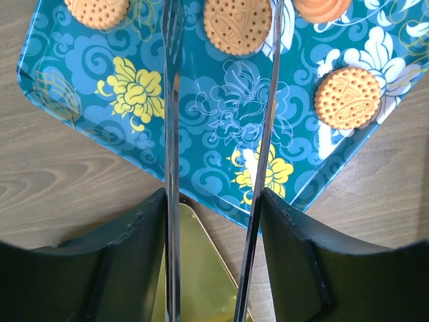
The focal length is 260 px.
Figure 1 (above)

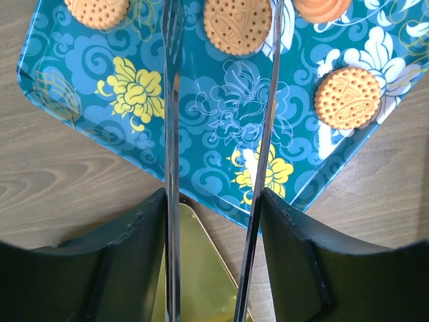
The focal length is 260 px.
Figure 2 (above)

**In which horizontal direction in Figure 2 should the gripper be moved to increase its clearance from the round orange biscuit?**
right

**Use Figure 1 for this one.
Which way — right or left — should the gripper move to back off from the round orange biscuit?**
right

